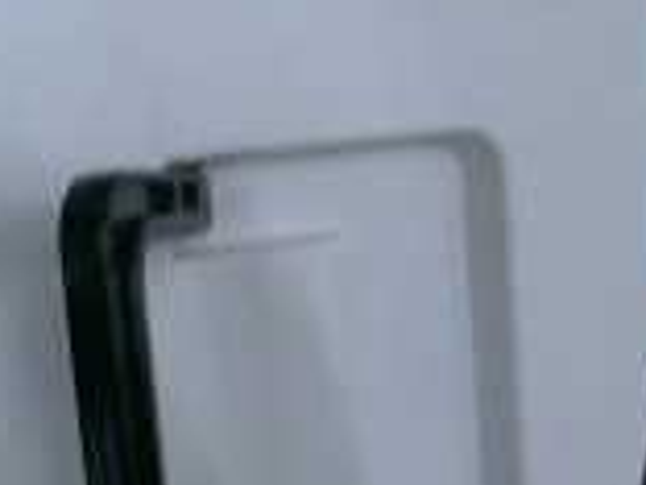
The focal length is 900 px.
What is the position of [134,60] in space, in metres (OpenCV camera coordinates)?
(-0.033, -0.032, 0.159)

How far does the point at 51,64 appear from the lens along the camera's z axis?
6.06 inches

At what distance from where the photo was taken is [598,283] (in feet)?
0.64

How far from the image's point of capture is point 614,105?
0.20m

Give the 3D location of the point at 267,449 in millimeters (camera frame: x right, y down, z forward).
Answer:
(-11, 39, 169)

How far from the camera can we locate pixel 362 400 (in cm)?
17.7

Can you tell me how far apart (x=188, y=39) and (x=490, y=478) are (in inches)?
4.11

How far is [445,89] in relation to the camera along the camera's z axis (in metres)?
0.18

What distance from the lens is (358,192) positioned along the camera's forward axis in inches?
6.91

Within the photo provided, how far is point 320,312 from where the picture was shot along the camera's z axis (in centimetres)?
17.3

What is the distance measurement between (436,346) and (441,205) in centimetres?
2.7

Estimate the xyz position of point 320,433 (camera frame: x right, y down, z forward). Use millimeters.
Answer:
(-1, 36, 174)

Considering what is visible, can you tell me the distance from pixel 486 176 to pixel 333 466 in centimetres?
6.3

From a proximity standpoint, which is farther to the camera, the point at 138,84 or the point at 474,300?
the point at 474,300

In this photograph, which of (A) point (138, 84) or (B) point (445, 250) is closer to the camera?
(A) point (138, 84)

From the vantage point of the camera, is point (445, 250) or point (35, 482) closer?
point (35, 482)

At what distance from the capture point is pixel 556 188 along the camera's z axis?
0.625 ft

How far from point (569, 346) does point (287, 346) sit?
0.06 meters

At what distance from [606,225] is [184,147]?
87 millimetres

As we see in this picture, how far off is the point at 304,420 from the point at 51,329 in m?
0.05

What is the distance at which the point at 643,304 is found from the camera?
0.653 ft
